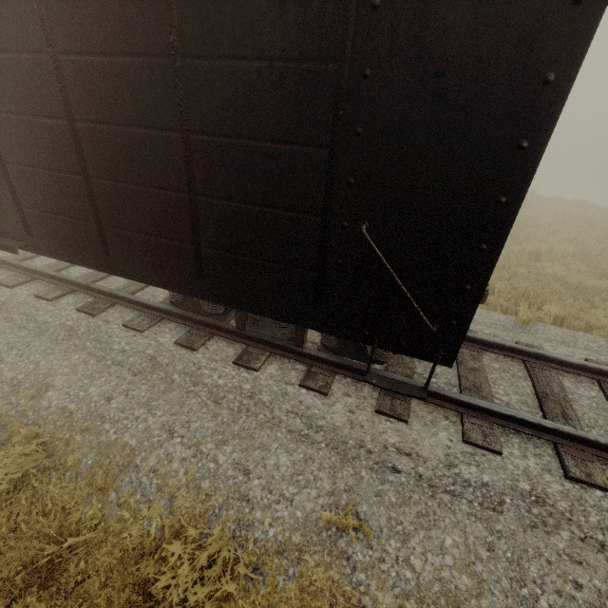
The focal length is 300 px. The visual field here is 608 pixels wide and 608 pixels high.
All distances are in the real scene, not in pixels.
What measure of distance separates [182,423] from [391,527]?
2.42 m

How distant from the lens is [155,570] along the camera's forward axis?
2.47m

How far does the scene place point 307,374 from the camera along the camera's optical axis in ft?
13.4

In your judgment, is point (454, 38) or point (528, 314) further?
point (528, 314)

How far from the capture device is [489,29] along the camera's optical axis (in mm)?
1715

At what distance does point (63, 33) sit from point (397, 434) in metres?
4.98

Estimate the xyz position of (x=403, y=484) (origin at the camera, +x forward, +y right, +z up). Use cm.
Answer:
(311, 101, -185)

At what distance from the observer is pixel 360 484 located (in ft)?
10.1

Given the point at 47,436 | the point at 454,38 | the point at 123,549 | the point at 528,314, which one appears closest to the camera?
the point at 454,38

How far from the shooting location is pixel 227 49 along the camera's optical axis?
87.3 inches

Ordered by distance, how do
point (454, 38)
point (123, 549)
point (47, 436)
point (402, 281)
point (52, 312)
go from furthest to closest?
point (52, 312), point (47, 436), point (123, 549), point (402, 281), point (454, 38)

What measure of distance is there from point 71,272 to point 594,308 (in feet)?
40.6

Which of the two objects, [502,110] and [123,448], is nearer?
[502,110]

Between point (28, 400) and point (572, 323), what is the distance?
9.80m

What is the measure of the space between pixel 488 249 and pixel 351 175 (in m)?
1.15

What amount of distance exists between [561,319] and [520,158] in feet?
21.0

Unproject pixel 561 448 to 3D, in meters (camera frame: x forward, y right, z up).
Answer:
(3.38, 2.87, -1.61)

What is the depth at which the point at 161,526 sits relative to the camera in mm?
2863

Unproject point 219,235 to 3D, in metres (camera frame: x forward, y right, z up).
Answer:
(2.98, -0.83, 0.68)

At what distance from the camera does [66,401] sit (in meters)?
3.69

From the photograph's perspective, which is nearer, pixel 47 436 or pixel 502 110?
pixel 502 110

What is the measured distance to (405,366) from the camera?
4371 millimetres

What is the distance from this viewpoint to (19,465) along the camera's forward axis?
122 inches
